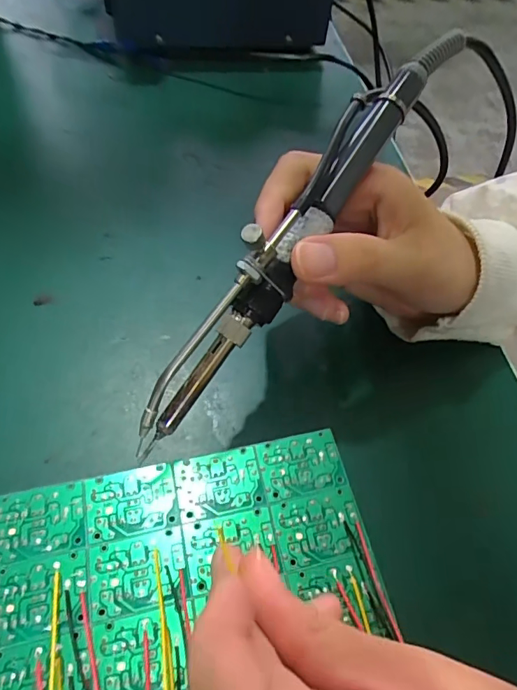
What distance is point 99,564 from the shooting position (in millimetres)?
171

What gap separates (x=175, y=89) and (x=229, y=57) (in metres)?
0.047

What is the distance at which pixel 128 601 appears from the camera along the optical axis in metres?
0.166

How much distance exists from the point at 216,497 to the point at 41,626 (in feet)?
0.237

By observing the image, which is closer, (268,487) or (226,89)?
(268,487)

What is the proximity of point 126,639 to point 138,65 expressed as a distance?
1.264 ft

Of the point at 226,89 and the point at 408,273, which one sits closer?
the point at 408,273

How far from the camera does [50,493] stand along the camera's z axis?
0.182 metres

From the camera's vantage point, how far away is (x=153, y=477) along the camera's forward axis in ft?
0.623

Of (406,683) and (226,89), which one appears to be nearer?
(406,683)

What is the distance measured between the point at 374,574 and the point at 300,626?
2.67 inches

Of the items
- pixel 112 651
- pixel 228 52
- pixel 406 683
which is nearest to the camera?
pixel 406 683

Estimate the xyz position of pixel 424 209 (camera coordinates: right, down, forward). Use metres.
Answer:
(0.072, -0.058, 0.203)

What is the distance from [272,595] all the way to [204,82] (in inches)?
14.18

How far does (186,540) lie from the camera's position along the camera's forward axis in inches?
7.04

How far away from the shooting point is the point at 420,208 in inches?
7.94

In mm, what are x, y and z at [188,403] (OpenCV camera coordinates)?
(-27, 22, 180)

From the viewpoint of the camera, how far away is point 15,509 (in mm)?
178

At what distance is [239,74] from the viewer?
1.197 ft

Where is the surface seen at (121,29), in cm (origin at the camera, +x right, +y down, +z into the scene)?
(-10.9, -25.0, 37.4)

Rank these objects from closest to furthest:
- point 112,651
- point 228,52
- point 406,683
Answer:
point 406,683
point 112,651
point 228,52

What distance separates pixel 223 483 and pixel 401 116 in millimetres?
163

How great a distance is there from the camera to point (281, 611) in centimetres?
12.1
